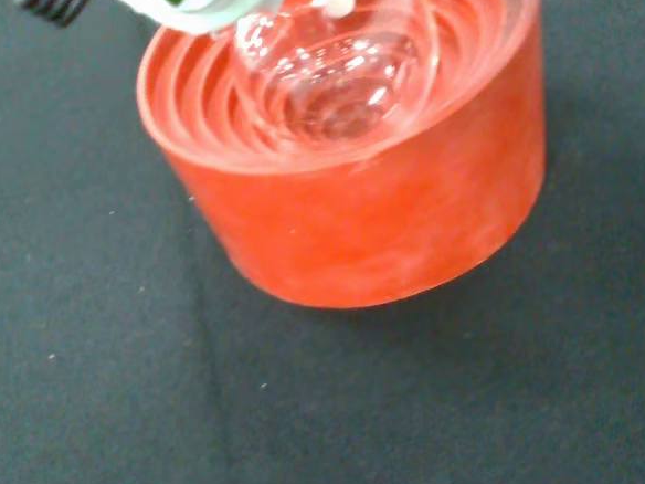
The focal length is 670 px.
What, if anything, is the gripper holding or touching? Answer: It cannot be determined from this photo, as the gripper is not clearly in view.
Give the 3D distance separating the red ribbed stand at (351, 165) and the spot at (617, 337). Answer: 68 millimeters.
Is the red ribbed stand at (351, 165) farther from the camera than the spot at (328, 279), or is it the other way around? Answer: The spot at (328, 279).
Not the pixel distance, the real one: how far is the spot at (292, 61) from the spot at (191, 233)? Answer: 65 millimeters.
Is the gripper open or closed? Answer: This cannot be determined from the photo.
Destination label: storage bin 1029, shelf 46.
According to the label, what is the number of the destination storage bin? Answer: Bin 1029.
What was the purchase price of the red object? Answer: The photo cannot show that.
